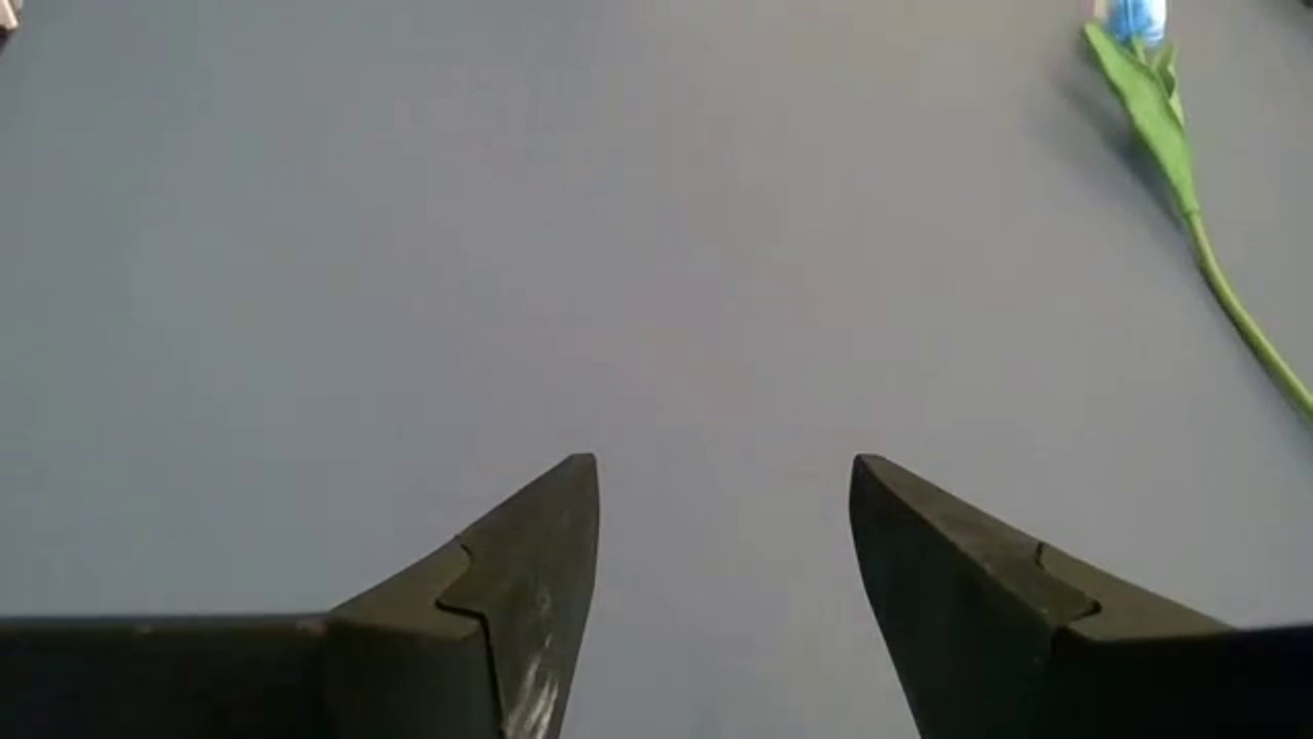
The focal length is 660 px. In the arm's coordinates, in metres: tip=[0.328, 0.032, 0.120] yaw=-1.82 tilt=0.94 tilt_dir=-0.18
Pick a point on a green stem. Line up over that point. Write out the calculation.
Green stem: at (1279, 368)
Where the gripper would land: (733, 634)
Error right in the picture ~ 0.205 m
Error up in the picture ~ 0.091 m
Picture right, in the arm's axes = (cos(yaw), sin(yaw)) = (cos(-1.82), sin(-1.82)) = (-0.247, -0.969)
Picture up, in the arm's axes = (-sin(yaw), cos(yaw)) = (0.969, -0.247)
Move = error right * picture right + error up * picture up = 0.205 * (-0.247, -0.969) + 0.091 * (0.969, -0.247) = (0.038, -0.221) m
Goal = tip + move = (0.328, 0.032) + (0.038, -0.221) = (0.366, -0.189) m
Length of the move = sqrt(0.038**2 + (-0.221)**2) = 0.224 m
Lined up already (within 0.02 m)? 0.224 >= 0.02, so no
